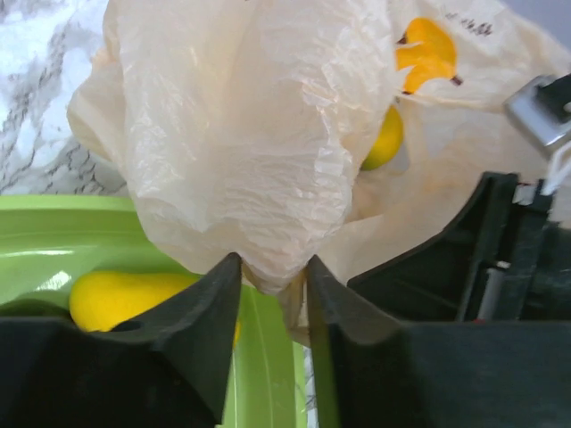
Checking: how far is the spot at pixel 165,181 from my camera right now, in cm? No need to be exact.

15 cm

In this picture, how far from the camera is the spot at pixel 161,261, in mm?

288 mm

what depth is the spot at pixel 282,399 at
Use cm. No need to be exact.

26 cm

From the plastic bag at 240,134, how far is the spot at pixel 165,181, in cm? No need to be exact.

4 cm

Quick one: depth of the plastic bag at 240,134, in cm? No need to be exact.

15 cm

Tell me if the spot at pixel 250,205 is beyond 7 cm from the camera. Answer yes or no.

Yes

